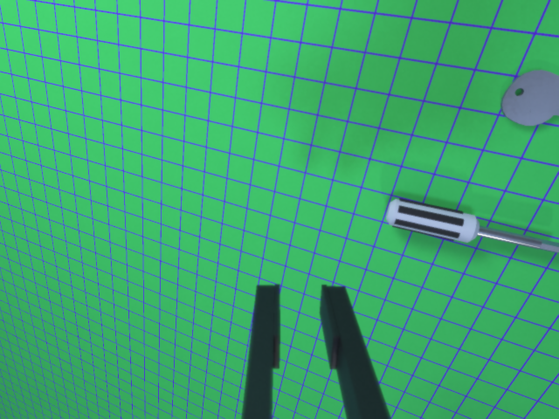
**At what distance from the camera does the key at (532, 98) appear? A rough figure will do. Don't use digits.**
sixteen centimetres

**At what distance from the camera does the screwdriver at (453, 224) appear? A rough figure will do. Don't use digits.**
eighteen centimetres

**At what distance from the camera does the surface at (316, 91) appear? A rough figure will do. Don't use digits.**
twenty centimetres

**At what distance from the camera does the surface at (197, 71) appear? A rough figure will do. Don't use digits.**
twenty-two centimetres

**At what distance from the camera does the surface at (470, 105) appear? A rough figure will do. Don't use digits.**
eighteen centimetres

